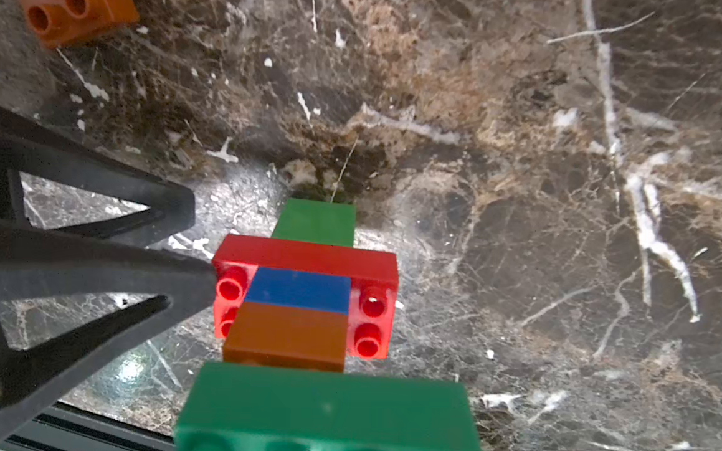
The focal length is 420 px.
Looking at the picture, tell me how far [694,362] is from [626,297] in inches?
2.13

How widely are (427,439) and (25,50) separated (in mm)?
207

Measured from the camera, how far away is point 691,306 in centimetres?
20.7

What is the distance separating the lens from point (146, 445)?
0.262 meters

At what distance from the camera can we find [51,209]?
0.197 m

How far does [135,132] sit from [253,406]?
5.66 inches

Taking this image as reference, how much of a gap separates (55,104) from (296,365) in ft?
0.530

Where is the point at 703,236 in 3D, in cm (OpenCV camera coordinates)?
(14.7, 0.5, 19.3)

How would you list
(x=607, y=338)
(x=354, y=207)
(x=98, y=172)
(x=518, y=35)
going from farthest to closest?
(x=607, y=338) > (x=354, y=207) > (x=518, y=35) > (x=98, y=172)

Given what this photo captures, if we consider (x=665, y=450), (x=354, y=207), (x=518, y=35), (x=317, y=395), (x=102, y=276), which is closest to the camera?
(x=317, y=395)

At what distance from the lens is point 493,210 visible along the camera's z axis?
0.191 metres

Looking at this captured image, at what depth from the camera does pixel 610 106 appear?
0.173 metres

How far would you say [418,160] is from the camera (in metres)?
0.183

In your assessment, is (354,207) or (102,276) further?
(354,207)

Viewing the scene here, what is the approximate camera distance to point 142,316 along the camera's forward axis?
0.422ft

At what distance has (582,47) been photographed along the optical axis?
0.540ft

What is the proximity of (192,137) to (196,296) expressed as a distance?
77 millimetres

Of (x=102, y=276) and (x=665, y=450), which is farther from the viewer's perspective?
(x=665, y=450)

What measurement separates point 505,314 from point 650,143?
0.091m

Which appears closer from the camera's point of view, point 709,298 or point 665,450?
point 709,298

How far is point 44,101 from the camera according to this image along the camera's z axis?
0.577ft

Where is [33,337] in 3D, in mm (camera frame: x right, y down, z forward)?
(-196, 62, 231)

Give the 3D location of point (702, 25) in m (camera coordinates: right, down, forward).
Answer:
(0.120, -0.066, 0.161)
